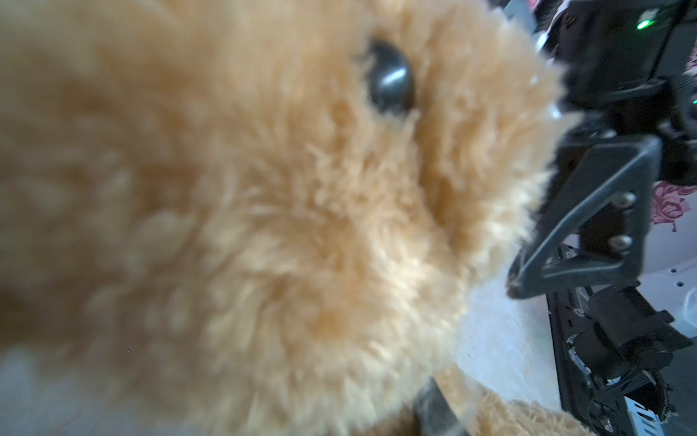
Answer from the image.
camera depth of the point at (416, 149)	6 cm.
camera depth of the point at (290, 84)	5 cm.
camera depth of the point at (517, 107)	6 cm.
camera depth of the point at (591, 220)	12 cm.
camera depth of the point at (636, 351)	33 cm.
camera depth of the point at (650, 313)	32 cm.
